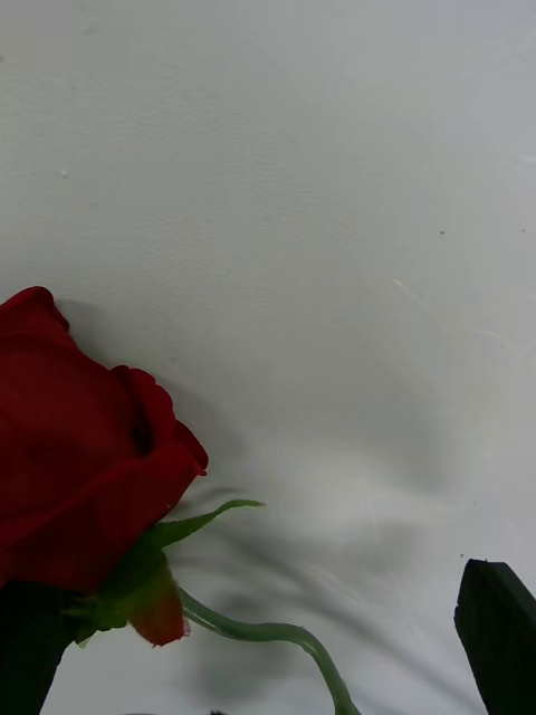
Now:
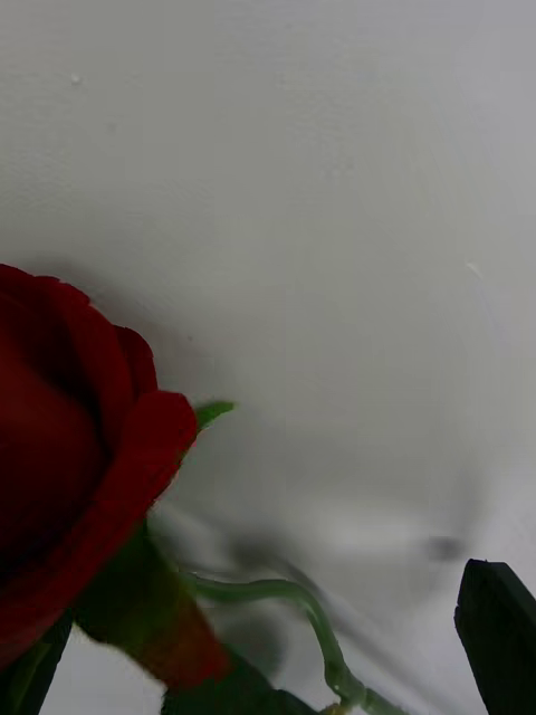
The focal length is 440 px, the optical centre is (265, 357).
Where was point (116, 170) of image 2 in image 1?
[100, 236]
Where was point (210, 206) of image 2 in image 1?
[176, 256]
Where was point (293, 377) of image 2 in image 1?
[261, 387]
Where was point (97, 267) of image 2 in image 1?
[93, 313]
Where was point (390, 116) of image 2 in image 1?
[309, 172]
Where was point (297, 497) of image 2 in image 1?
[279, 491]
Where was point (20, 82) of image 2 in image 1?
[23, 180]
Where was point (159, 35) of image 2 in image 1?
[122, 134]
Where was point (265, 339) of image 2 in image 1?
[233, 358]
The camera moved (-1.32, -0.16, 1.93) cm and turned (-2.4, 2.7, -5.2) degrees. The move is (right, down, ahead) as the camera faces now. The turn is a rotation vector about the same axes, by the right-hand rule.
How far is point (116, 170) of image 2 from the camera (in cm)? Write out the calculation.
Same point in image 1: (100, 236)
Lens distortion: small
Corrected for the turn = (100, 236) rotated by (2.4, -2.7, 5.2) degrees = (87, 198)
Shift in x = 87 - 116 = -29 px
Pixels from centre = 87 - 265 = -178 px
Depth = (focal length * move right - pixels from centre * move ahead) / shift = (440 * (-1.32) - (-178) * 1.93) / (-29) = (-580.8 - (-343.54)) / (-29) = -237.26 / (-29) = 8.2 cm
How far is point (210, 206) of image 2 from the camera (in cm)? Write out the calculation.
Same point in image 1: (176, 256)
Lens distortion: small
Corrected for the turn = (176, 256) rotated by (2.4, -2.7, 5.2) degrees = (164, 226)
Shift in x = 164 - 210 = -46 px
Pixels from centre = 164 - 265 = -101 px
Depth = (focal length * move right - pixels from centre * move ahead) / shift = (440 * (-1.32) - (-101) * 1.93) / (-46) = (-580.8 - (-194.93)) / (-46) = -385.87 / (-46) = 8.4 cm
